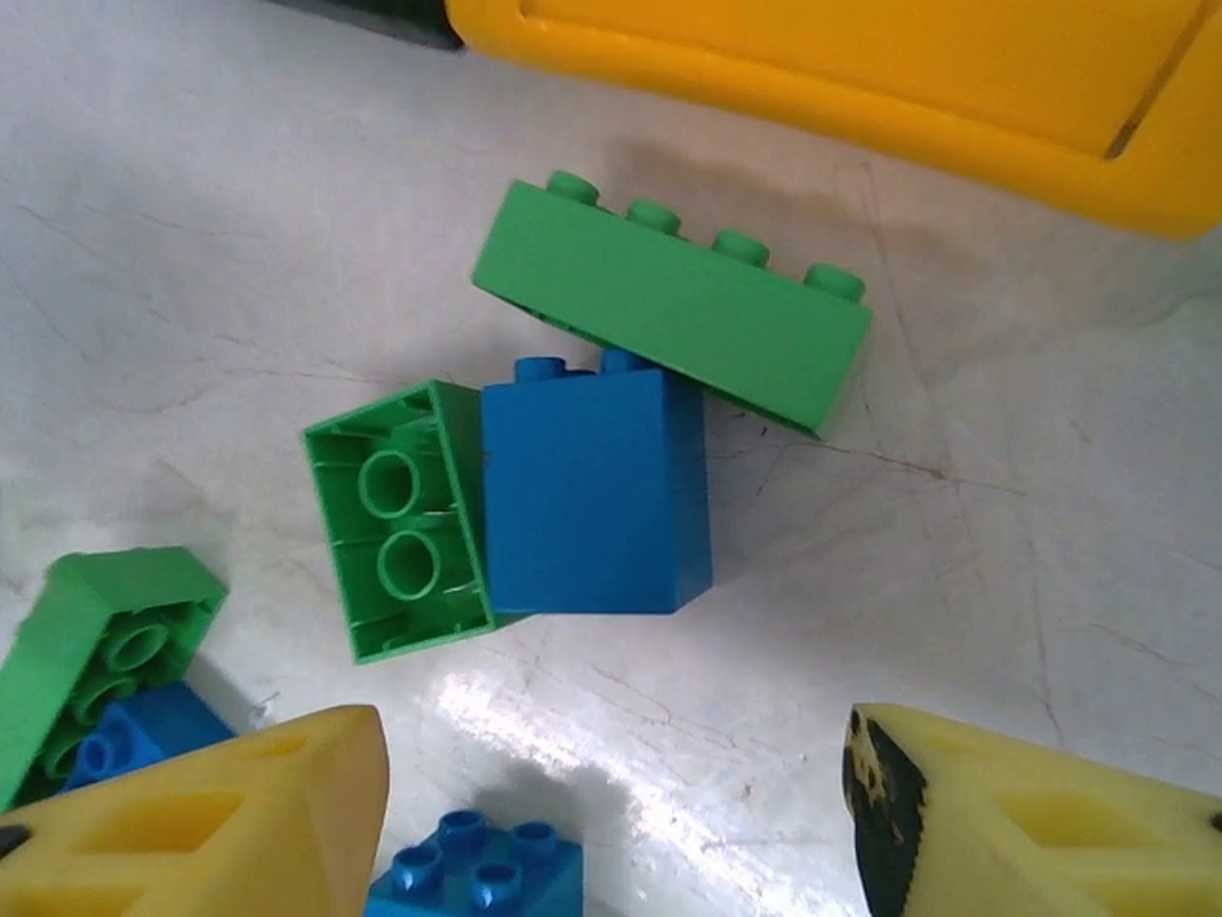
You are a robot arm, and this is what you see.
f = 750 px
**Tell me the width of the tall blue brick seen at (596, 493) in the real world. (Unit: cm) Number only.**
4.1

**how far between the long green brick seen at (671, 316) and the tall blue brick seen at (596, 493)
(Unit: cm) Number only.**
3.0

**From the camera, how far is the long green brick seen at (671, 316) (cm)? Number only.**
11.7

